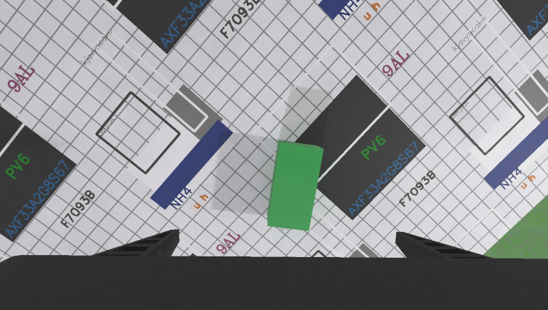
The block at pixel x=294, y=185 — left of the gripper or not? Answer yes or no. no
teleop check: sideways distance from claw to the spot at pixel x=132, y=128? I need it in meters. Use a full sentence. The side-to-side move that centers the gripper on the spot at pixel x=132, y=128 is 0.113 m to the left.
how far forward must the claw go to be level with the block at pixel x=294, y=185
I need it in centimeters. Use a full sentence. Along where the gripper points, the separation between its tips and the block at pixel x=294, y=185 is 6.9 cm.
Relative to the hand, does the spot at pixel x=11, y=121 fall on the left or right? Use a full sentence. The spot at pixel x=11, y=121 is positioned to the gripper's left.
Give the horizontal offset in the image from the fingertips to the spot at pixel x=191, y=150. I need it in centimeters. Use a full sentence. Taken left-right from the claw, the spot at pixel x=191, y=150 is located 6.9 cm to the left.
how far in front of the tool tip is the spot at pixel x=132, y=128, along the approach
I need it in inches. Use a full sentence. Along the gripper's pointing direction, the spot at pixel x=132, y=128 lies ahead of the fingertips by 3.5 in.
